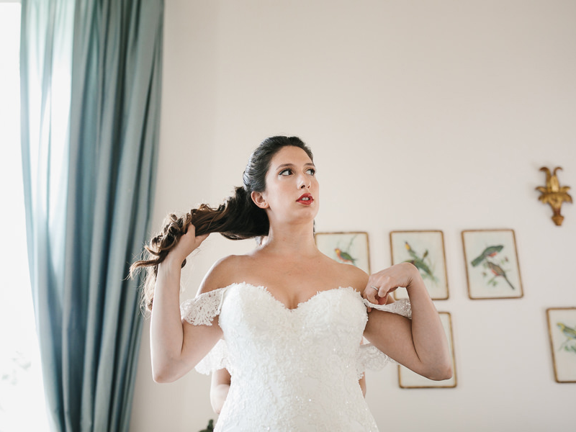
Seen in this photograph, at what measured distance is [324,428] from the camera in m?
1.38

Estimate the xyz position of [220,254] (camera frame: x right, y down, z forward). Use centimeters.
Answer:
(-46, 26, 329)

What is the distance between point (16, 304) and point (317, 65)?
260 cm

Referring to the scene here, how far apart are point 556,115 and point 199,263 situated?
2.81 meters

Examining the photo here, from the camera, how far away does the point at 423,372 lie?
1.57 metres

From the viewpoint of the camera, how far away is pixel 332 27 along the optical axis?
3717 mm

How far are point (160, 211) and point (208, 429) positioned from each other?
1.48m

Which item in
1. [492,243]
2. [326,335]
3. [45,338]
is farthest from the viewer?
[492,243]

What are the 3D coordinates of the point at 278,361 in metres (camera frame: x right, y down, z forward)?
(-0.03, 0.45, 1.48)

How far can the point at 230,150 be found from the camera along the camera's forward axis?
3.47 metres

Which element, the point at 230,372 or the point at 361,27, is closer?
the point at 230,372

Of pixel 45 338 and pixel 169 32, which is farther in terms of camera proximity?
pixel 169 32

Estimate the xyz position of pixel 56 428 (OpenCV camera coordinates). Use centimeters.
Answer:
(-129, 118, 268)

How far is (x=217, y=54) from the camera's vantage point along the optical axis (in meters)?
3.67

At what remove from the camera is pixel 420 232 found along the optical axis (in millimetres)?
3278

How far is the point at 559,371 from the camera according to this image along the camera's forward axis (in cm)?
306

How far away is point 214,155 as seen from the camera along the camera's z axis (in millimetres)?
3465

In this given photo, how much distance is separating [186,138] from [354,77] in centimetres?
134

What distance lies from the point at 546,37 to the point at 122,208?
3368 millimetres

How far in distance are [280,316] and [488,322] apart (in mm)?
2143

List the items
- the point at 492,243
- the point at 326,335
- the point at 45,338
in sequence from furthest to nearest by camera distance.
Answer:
1. the point at 492,243
2. the point at 45,338
3. the point at 326,335

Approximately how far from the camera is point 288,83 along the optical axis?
11.8 ft

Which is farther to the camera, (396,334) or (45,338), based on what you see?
(45,338)
